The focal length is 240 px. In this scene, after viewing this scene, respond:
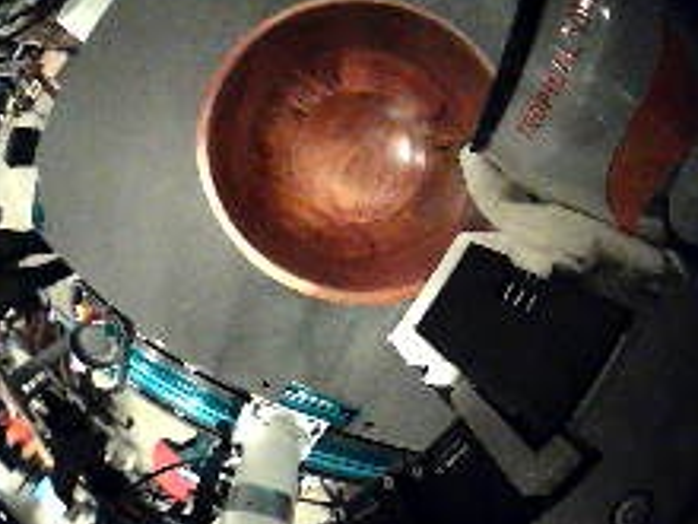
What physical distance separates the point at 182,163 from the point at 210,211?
58mm

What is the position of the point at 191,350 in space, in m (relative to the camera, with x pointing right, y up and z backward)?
(-0.173, -0.098, -0.230)

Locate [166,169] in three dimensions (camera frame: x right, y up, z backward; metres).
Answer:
(-0.178, 0.092, -0.195)

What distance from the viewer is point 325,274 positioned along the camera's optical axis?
13.6 cm

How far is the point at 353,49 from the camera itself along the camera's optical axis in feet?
0.441

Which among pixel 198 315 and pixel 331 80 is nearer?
pixel 331 80

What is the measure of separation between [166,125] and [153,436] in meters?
2.142

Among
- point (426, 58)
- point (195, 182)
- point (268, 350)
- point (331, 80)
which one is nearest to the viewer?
point (426, 58)

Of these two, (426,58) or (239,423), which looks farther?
(239,423)

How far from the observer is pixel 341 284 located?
0.431ft

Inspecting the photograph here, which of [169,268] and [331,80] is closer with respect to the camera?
[331,80]

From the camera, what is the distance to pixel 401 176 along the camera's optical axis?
18.1cm

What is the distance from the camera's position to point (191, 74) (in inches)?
7.03

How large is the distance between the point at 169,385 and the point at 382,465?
0.444m

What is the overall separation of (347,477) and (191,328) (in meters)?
0.478

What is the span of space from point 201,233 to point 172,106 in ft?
0.453

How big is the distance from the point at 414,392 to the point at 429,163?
235mm

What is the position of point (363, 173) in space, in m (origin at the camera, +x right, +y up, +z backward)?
(0.011, 0.068, -0.182)

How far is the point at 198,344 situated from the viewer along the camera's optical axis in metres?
0.229

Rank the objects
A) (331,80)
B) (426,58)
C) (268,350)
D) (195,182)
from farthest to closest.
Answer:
(268,350) > (195,182) > (331,80) > (426,58)

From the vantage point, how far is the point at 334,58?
5.46 inches

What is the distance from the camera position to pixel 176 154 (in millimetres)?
193

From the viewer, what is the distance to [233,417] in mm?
360
